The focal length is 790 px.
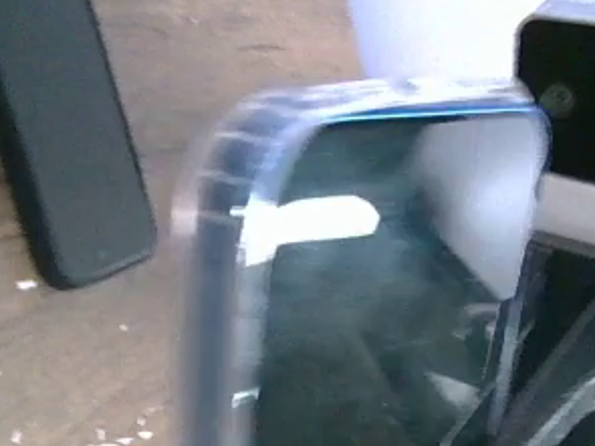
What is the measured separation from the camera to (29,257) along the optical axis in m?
0.33

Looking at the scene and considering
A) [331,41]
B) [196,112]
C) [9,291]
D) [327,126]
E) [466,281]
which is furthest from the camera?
[331,41]

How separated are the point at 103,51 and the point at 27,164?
83mm

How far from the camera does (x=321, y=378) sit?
10.4 cm

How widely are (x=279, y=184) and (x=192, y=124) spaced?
380mm

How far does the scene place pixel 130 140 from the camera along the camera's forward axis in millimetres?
381

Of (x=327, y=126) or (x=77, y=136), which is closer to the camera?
(x=327, y=126)

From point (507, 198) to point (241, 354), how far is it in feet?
0.19

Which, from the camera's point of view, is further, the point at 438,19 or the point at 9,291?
the point at 438,19

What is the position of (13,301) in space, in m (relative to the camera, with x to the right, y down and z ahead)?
(-0.112, 0.031, 0.312)

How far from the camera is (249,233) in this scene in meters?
0.09

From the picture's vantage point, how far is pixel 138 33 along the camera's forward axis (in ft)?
1.40

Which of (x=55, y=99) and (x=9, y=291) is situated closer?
(x=9, y=291)

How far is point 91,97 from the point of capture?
36.2 centimetres

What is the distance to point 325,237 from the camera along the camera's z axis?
9.6cm

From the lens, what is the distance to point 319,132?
0.296 ft

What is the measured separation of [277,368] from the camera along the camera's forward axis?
0.10 m

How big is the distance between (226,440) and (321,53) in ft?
1.92

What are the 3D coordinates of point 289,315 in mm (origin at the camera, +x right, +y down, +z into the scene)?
(-1, 11, 96)

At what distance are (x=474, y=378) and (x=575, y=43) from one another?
9.3 centimetres

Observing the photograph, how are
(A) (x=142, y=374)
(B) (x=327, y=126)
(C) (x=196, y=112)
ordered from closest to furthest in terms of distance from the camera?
(B) (x=327, y=126)
(A) (x=142, y=374)
(C) (x=196, y=112)

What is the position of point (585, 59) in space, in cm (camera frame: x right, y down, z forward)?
(6.8, -3.8, 18.9)

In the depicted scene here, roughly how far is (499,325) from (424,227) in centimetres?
3.7
